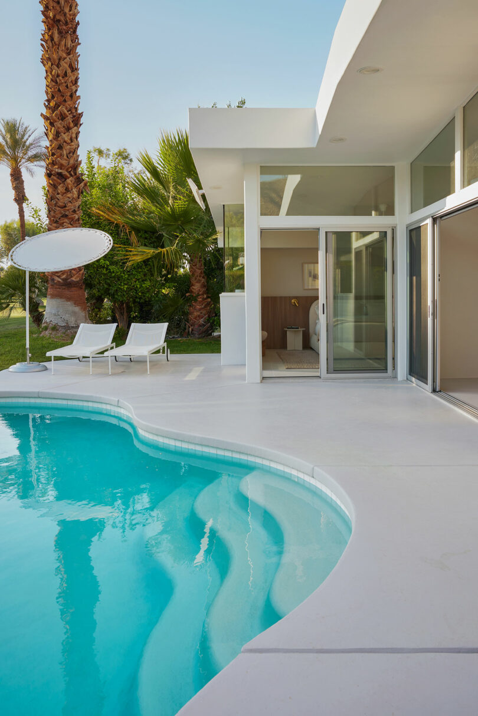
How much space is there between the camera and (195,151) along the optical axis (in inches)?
291

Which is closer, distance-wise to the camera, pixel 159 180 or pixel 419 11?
pixel 419 11

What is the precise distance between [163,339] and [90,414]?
311 cm

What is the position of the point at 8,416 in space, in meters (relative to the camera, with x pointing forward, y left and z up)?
(7.24, 2.87, -0.73)

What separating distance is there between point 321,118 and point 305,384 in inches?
137

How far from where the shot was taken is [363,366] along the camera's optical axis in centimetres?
852

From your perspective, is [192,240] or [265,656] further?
[192,240]

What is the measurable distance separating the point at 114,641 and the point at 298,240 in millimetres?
10937

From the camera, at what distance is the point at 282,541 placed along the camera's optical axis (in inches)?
140

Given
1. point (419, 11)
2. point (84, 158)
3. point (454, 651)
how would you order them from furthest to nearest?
point (84, 158) > point (419, 11) > point (454, 651)

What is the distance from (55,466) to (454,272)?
5980 mm

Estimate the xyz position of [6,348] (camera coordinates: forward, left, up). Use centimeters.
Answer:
(1238, 494, 19)

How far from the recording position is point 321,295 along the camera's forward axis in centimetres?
835

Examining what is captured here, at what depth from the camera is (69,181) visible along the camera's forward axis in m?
12.0

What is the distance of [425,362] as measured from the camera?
7477 mm

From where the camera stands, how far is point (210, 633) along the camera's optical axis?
2643 mm

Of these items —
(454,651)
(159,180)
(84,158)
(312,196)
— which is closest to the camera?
(454,651)

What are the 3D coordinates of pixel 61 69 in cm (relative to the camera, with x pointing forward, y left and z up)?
(1166, 356, 577)

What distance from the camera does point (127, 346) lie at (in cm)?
1018

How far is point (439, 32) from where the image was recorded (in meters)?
4.21

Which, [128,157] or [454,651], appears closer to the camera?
[454,651]

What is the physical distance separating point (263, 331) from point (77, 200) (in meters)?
4.78

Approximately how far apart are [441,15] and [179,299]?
39.9 feet
